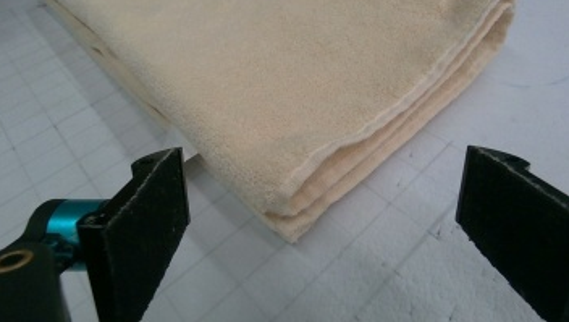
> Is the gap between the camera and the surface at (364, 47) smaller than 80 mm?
no
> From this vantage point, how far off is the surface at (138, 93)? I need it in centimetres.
20.3 cm
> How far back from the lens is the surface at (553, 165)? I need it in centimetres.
15.9 cm
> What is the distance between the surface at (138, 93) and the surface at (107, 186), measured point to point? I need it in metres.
0.059 m
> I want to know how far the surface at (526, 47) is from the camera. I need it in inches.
8.4 in
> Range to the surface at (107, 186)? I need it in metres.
0.175 m
